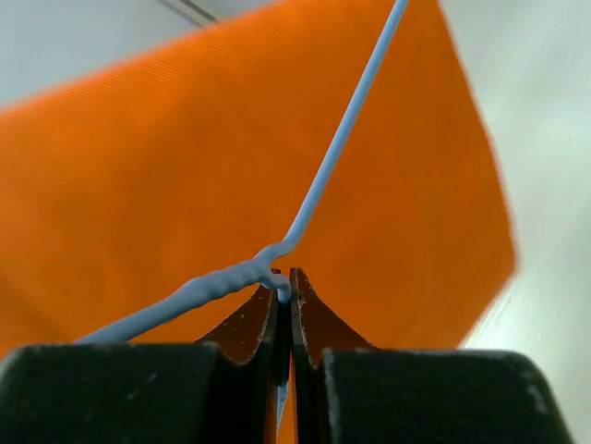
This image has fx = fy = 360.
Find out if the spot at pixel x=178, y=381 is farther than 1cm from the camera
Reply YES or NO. YES
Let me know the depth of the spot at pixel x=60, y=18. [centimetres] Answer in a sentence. The depth of the spot at pixel x=60, y=18 is 57.0cm.
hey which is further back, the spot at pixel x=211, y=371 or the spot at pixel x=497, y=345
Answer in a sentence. Of the spot at pixel x=211, y=371 and the spot at pixel x=497, y=345, the one with the larger depth is the spot at pixel x=497, y=345.
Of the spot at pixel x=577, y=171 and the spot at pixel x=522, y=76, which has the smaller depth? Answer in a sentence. The spot at pixel x=577, y=171 and the spot at pixel x=522, y=76 differ in depth, and the closer of them is the spot at pixel x=577, y=171.
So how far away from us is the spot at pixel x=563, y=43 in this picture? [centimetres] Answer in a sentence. From the viewpoint of this photo, the spot at pixel x=563, y=43 is 46.6cm away.
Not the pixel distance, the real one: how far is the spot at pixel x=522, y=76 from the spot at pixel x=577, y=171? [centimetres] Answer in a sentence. Measured in 3D, the distance from the spot at pixel x=522, y=76 to the spot at pixel x=577, y=171 is 17.0cm.
